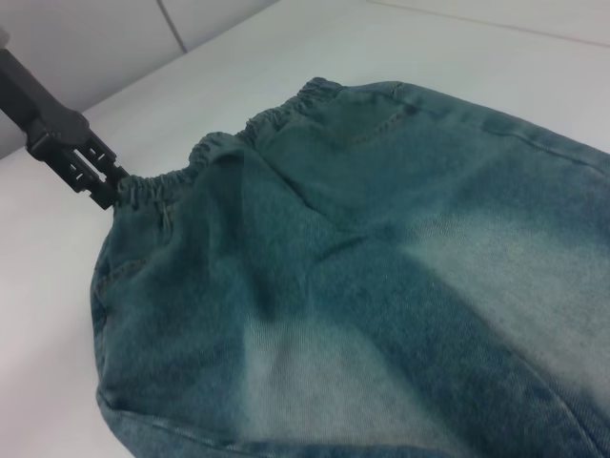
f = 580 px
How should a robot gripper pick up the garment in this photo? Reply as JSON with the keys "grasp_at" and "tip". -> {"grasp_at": "the gathered elastic waistband", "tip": "Pinch the fabric firmly and lift slowly, since the soft cloth will sag and fold."}
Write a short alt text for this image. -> Black gripper at the waistband of faded blue denim
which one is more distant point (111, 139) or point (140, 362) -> Point (111, 139)
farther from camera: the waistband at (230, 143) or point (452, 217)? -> The waistband at (230, 143)
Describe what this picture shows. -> A black robotic gripper reaches in from the left to the elastic waistband of a faded blue denim garment lying on a white surface.
